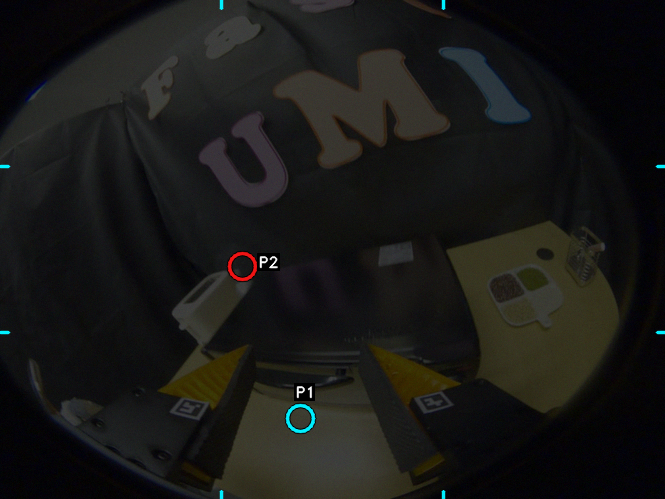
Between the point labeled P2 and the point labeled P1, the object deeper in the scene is the point labeled P2.
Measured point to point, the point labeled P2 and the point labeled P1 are 0.663 m apart.
